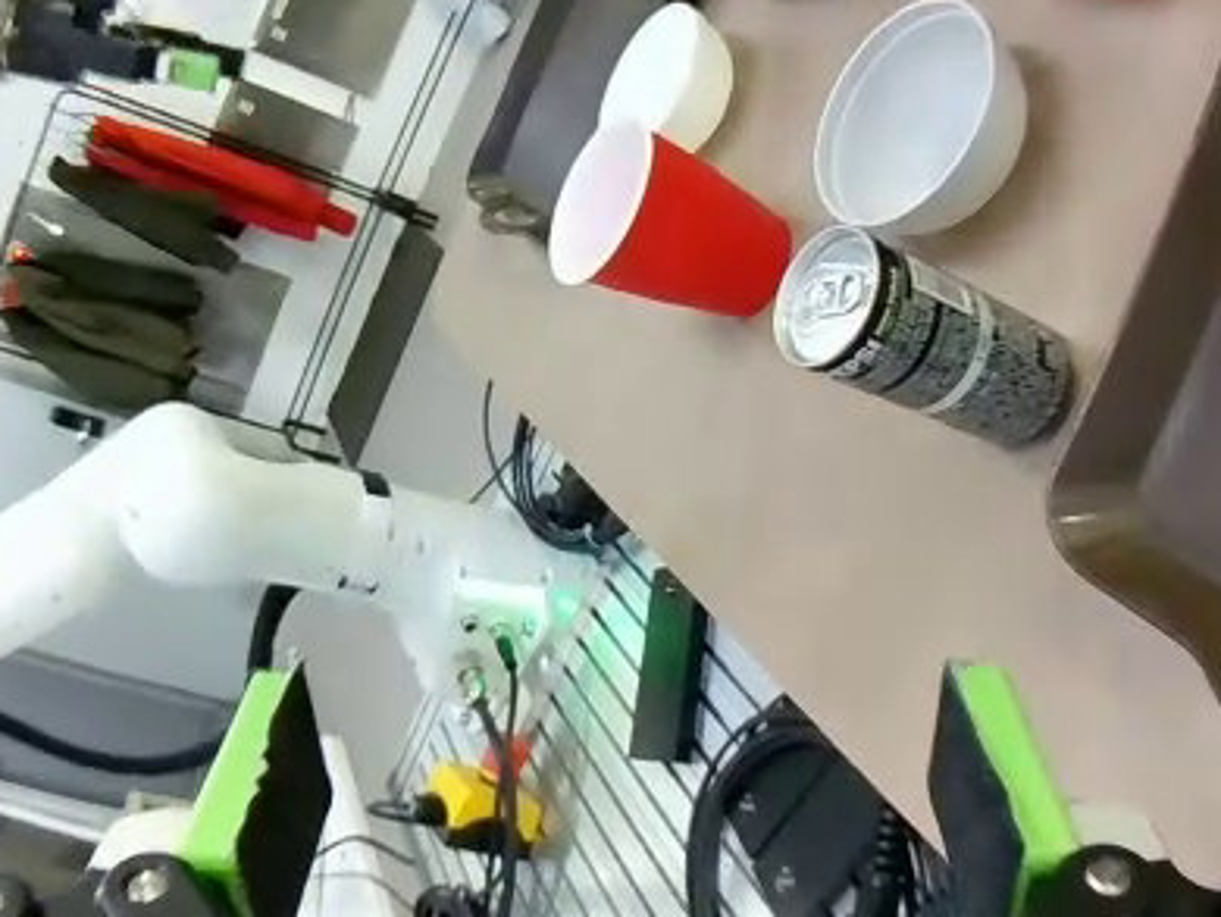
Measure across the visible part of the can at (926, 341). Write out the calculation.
Real span ~ 4.9 cm
Opposite edges: (902, 403), (953, 275)
Span in pixels = sqrt((953 - 902)**2 + (403 - 275)**2) = 138 px
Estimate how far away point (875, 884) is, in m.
0.556
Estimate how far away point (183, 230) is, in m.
4.159
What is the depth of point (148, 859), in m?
0.095
